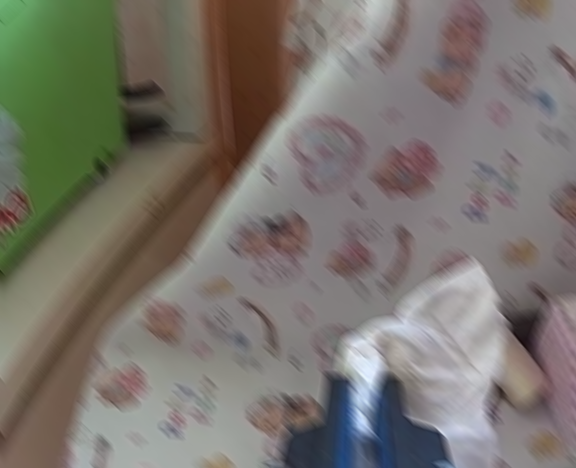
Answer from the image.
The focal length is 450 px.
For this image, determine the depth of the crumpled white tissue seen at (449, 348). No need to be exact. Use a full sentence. The crumpled white tissue seen at (449, 348) is at a depth of 12 cm.
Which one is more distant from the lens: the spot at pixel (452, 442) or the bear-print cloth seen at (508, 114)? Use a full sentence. Of the spot at pixel (452, 442) and the bear-print cloth seen at (508, 114), the camera is farther from the bear-print cloth seen at (508, 114).
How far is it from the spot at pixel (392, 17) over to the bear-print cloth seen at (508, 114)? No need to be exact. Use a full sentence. The 3D distance between the spot at pixel (392, 17) and the bear-print cloth seen at (508, 114) comes to 7 cm.
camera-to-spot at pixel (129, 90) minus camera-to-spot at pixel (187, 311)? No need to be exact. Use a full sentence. In this image, the spot at pixel (129, 90) is behind the spot at pixel (187, 311) by roughly 17 cm.
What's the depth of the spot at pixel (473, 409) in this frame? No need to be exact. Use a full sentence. The camera sees the spot at pixel (473, 409) at a depth of 11 cm.
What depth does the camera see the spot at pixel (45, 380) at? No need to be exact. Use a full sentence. The depth of the spot at pixel (45, 380) is 26 cm.
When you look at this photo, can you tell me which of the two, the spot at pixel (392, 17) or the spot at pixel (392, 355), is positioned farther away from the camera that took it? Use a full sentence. Of the spot at pixel (392, 17) and the spot at pixel (392, 355), the one with the larger depth is the spot at pixel (392, 17).
